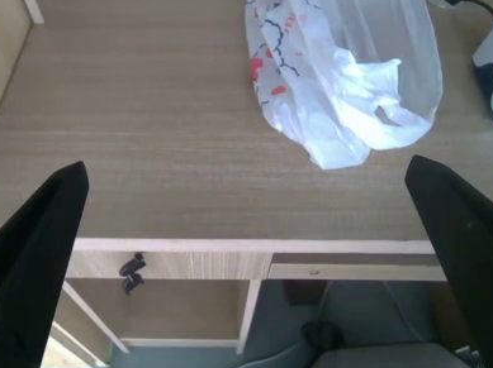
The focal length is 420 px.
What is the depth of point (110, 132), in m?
0.455
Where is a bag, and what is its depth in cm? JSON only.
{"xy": [340, 49], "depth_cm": 34.8}
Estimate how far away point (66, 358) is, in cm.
80.1
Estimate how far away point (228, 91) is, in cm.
49.1
